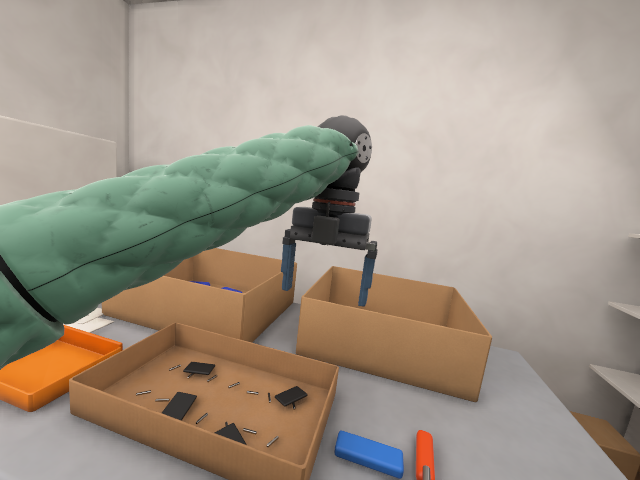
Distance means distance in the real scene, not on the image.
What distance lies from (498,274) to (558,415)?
3.482 feet

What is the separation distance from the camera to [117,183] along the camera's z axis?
0.192 m

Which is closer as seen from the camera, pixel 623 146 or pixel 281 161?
pixel 281 161

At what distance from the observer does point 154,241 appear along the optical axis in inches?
7.63

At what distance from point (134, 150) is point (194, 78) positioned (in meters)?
0.842

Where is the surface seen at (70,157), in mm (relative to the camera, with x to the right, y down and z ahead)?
(-1531, -506, 1638)

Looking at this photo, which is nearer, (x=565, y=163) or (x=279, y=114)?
(x=565, y=163)

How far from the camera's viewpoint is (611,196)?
1525mm

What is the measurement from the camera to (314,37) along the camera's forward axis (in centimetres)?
184.1

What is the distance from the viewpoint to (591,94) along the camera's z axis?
58.75 inches

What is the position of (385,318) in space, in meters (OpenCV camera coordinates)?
(0.211, 0.252, 0.859)

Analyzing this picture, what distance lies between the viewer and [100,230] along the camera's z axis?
175 mm

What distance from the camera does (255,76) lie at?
6.511ft

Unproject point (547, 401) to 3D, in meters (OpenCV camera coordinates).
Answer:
(0.736, 0.523, 0.864)

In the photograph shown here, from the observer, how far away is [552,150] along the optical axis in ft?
5.152

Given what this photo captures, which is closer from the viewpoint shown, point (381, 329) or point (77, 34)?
point (381, 329)

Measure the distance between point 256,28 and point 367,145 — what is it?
2183 mm

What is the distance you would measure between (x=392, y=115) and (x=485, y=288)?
129.7 centimetres

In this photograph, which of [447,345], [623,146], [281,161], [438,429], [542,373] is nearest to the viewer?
[281,161]

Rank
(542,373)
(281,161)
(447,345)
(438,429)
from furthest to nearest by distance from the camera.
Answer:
(542,373) → (447,345) → (438,429) → (281,161)

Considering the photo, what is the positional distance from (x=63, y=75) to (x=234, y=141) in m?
1.190

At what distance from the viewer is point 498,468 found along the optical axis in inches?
24.19

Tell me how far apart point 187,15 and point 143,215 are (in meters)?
2.697
